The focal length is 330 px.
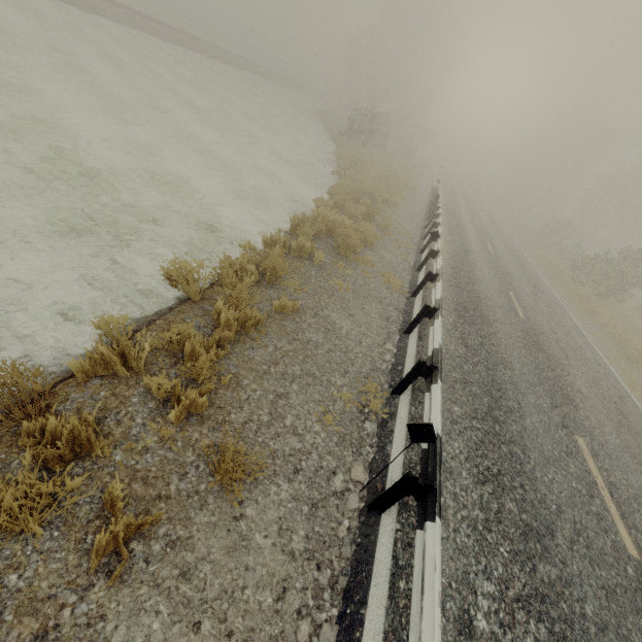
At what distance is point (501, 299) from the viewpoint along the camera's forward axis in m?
11.4

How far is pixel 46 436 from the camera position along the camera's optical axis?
110 inches

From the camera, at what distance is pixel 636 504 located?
5561 mm

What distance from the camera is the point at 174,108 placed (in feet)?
50.4

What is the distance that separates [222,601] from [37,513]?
60.6 inches

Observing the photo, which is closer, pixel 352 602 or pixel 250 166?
pixel 352 602

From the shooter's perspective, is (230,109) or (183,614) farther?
(230,109)

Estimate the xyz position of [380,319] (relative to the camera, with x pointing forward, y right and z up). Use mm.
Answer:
(7225, 1307, 21)

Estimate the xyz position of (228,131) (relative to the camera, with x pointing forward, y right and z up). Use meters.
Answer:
(16.31, -4.60, 9.39)

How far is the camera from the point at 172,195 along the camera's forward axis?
8711mm

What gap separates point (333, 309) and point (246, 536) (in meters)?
4.39

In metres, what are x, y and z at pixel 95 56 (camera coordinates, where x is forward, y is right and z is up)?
(16.68, -11.47, 13.45)

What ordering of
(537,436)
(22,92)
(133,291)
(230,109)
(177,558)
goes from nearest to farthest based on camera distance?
(177,558) → (133,291) → (537,436) → (22,92) → (230,109)

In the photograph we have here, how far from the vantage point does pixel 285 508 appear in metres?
3.37

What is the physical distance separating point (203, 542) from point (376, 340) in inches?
177

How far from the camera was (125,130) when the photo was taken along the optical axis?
1087 centimetres

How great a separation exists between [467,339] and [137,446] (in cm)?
701

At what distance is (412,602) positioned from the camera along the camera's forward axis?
2602 mm

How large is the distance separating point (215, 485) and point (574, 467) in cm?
589

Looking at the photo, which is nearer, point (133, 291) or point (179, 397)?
point (179, 397)

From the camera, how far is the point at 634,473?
6.32 metres

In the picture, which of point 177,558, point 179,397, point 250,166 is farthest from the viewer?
point 250,166
